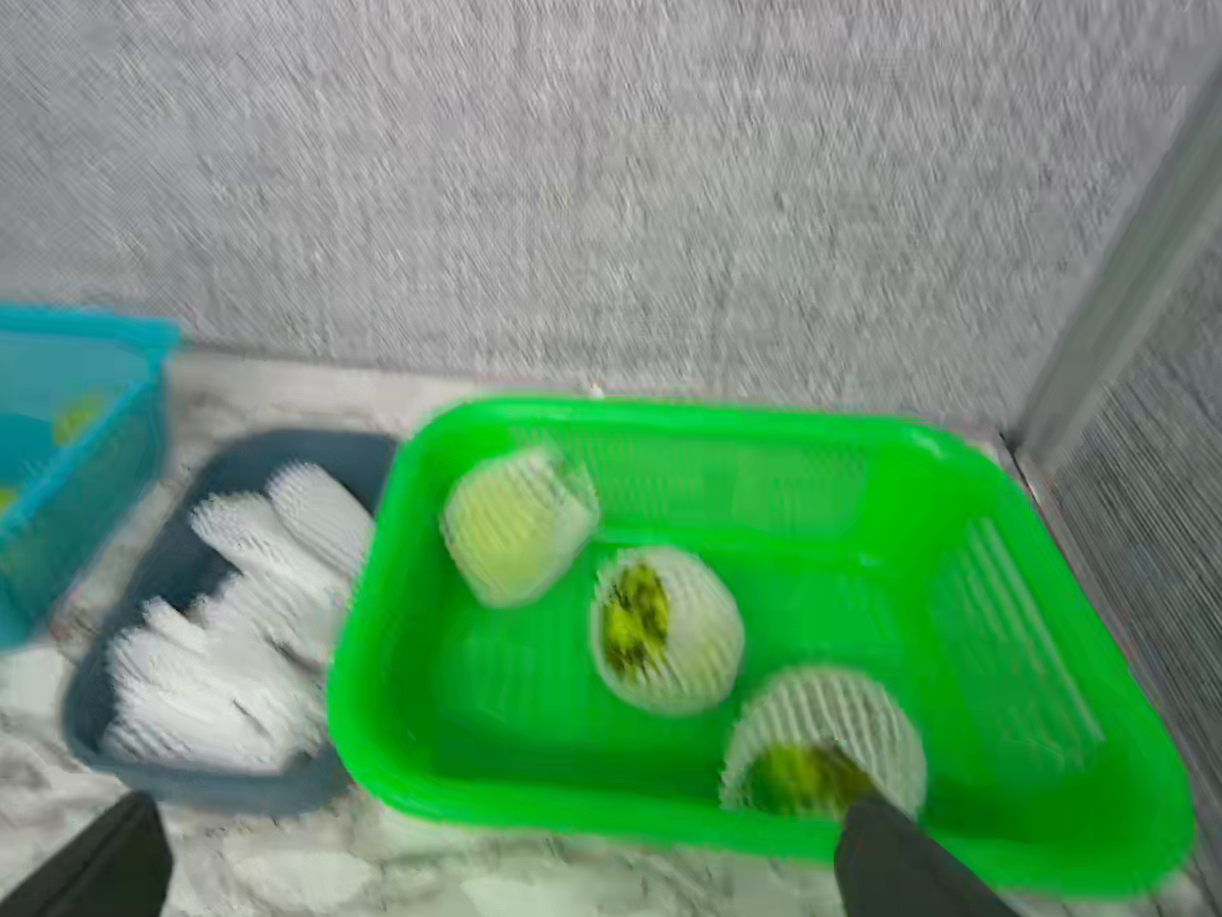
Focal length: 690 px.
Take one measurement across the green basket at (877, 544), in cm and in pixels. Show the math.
Real size ≈ 38.3 cm
Opposite edges: (361, 581), (1129, 675)
Size in pixels = √((1129 - 361)² + (675 - 581)²) = 774 px
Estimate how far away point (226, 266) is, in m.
0.654
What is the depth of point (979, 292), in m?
0.509
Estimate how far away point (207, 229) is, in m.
0.635
